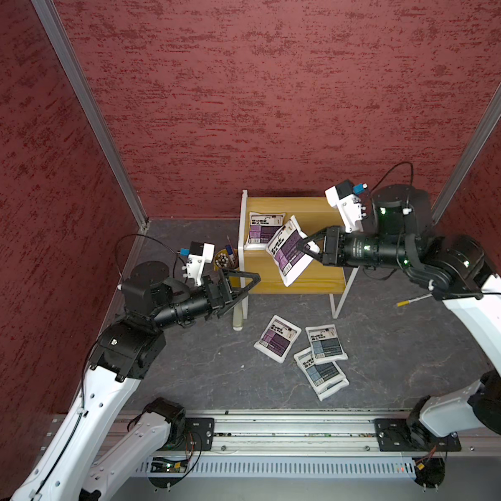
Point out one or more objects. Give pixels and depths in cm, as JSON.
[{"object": "beige eraser case", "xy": [238, 311], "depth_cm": 92.8}]
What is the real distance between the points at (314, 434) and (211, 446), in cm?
25.8
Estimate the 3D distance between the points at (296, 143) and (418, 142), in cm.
40.8
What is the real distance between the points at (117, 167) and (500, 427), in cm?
119.4
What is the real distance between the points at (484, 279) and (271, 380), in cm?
62.8
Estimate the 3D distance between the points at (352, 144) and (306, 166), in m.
0.168
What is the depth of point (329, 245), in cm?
50.3
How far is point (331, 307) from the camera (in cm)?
99.4
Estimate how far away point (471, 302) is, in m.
0.385
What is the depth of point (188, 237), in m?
1.196
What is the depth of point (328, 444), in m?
0.743
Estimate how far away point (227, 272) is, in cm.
52.8
